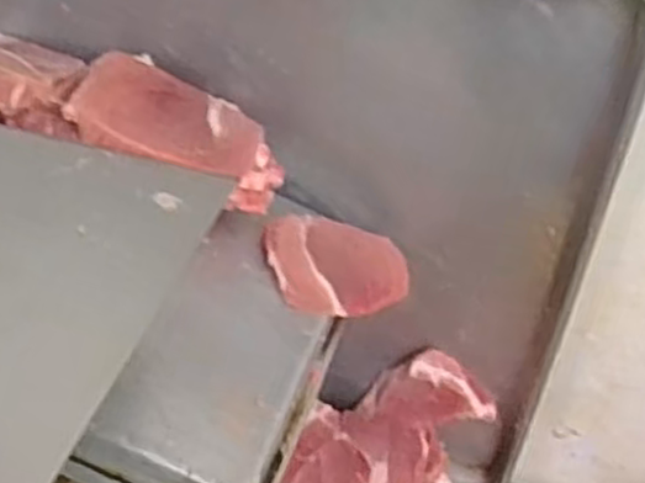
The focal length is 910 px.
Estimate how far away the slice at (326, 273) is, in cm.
62.9
